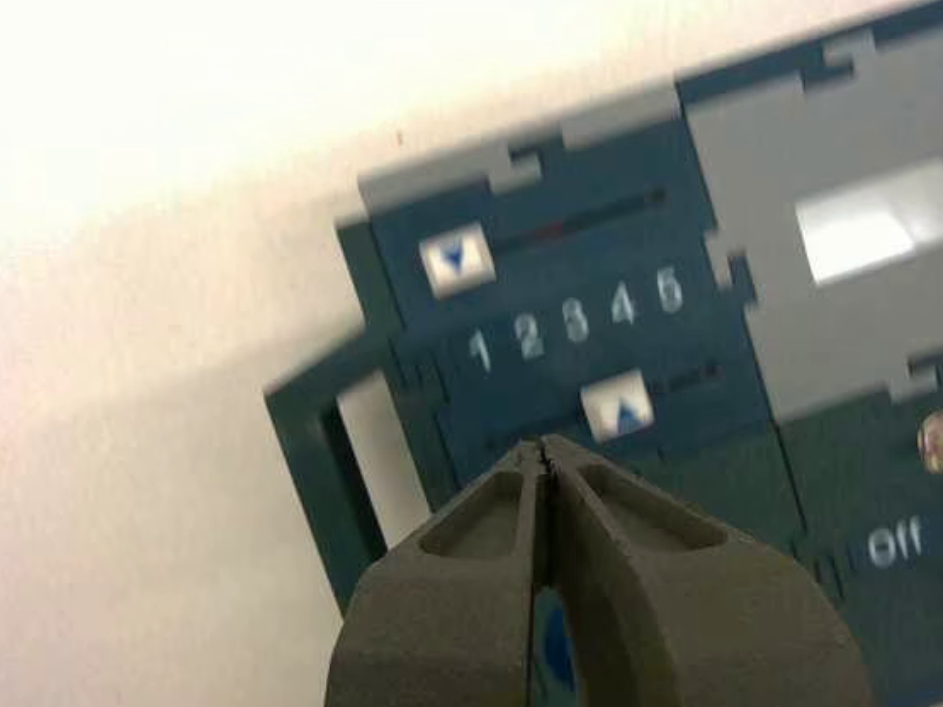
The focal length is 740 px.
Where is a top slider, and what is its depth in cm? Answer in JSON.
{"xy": [457, 260], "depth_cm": 22.2}
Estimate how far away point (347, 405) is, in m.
0.305
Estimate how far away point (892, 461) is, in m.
0.233
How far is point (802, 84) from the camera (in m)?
0.224
